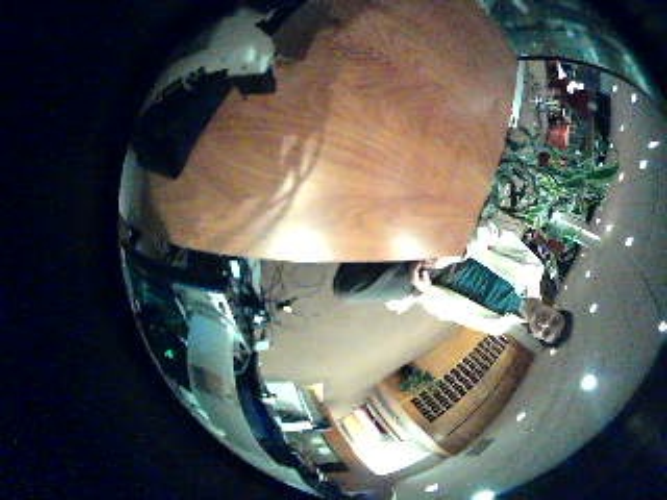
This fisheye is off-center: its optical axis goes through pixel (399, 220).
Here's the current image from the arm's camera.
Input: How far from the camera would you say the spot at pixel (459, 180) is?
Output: about 10.3 in
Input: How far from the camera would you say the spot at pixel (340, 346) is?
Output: about 57.4 in
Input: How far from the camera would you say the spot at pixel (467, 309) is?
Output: about 24.6 in
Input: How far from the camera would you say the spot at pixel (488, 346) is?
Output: about 127.1 in
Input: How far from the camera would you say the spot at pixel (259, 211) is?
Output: about 4.6 in
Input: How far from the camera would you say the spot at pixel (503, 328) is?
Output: about 22.3 in
